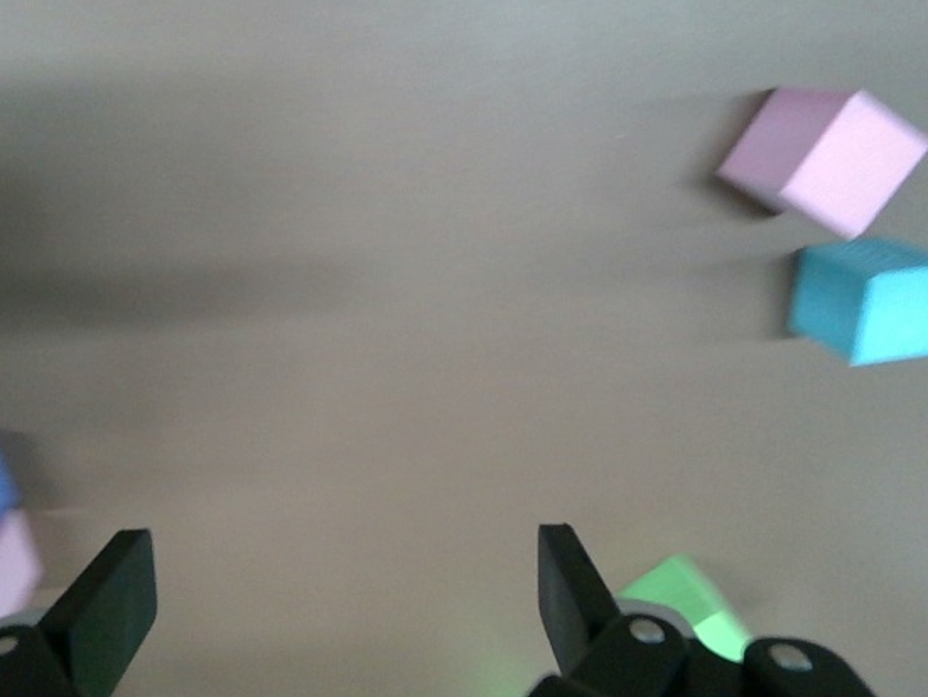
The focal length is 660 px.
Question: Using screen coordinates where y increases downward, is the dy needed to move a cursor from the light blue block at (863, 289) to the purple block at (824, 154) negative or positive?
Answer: Negative.

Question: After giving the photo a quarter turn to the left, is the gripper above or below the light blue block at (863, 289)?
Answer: Below.

